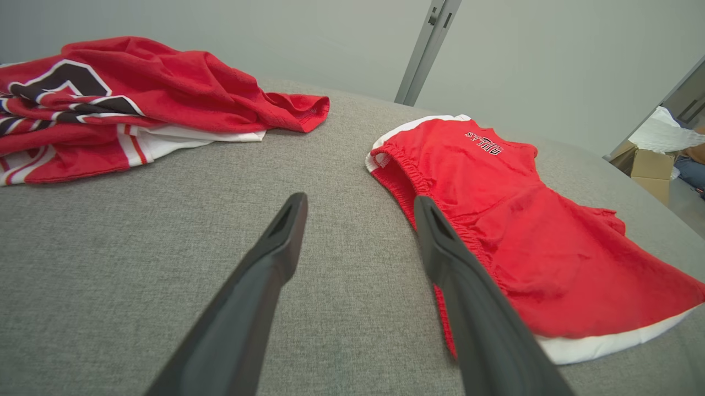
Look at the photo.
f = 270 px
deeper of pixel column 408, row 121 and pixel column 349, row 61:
Pixel column 349, row 61
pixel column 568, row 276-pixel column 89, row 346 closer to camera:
Pixel column 89, row 346
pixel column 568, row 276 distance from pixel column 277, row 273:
25.8 centimetres
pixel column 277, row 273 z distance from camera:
7.9 centimetres
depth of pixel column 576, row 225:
28.3 centimetres
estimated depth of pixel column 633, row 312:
21.6 centimetres
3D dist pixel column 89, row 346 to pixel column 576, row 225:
40.6 centimetres
